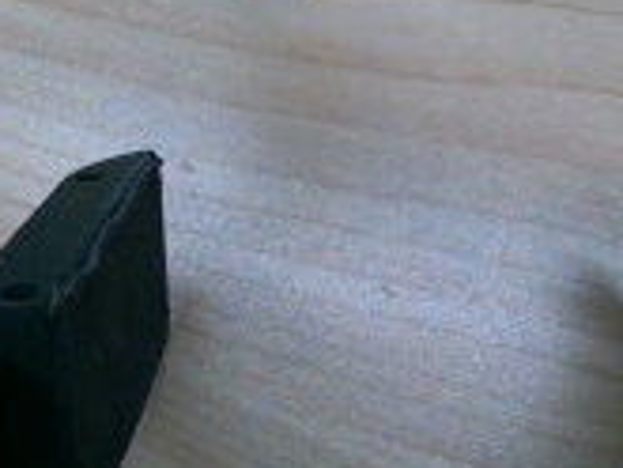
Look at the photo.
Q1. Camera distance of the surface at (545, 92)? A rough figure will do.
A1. 5 inches

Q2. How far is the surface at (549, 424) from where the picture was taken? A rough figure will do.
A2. 4 inches

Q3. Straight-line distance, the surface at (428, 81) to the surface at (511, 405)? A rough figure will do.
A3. 2 inches

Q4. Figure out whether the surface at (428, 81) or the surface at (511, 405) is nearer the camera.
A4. The surface at (511, 405)

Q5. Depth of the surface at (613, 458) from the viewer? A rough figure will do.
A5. 4 inches

